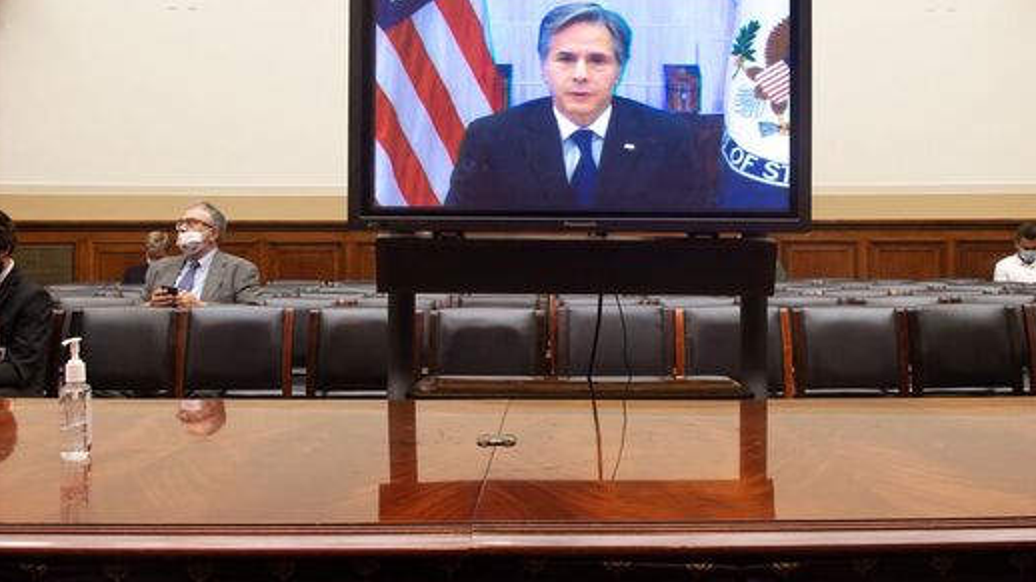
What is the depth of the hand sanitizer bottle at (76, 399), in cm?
145.8
